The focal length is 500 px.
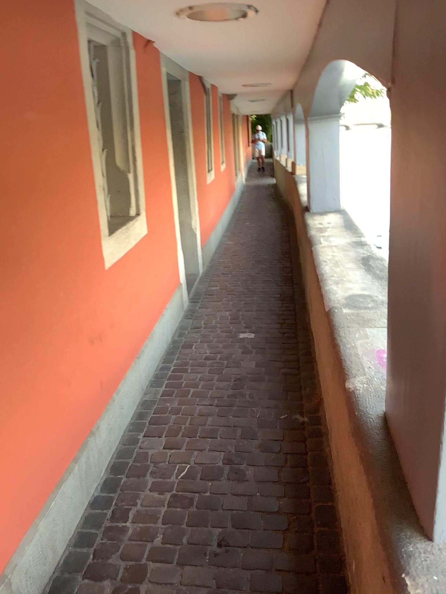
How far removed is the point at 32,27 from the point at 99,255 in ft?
3.15

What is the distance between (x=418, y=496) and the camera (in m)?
1.01

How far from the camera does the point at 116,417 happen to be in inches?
93.2

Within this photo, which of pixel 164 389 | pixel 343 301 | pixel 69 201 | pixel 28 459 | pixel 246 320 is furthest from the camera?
pixel 246 320

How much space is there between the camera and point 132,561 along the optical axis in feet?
5.58

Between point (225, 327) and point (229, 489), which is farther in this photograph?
point (225, 327)

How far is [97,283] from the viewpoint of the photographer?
226cm

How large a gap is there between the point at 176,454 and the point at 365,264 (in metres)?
1.52

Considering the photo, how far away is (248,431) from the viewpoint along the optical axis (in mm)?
2414

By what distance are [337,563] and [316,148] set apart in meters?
3.80

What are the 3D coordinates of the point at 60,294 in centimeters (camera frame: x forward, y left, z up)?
(185, 61, 0)

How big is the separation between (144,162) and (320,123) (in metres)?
2.14

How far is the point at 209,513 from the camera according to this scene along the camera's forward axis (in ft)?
6.24

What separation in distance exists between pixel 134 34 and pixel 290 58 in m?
1.64

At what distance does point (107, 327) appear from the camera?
2.36 metres

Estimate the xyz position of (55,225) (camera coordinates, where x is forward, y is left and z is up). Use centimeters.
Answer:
(182, 62, 26)

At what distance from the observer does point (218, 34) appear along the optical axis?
3.01 metres

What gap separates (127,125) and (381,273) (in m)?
1.71

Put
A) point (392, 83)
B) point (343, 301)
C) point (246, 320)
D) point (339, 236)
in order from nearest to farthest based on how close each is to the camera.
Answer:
point (392, 83) → point (343, 301) → point (339, 236) → point (246, 320)

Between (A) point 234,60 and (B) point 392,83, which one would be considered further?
(A) point 234,60

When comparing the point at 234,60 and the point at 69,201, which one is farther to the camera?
the point at 234,60

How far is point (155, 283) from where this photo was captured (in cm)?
339

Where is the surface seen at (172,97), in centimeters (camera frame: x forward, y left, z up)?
(425, 45, 170)
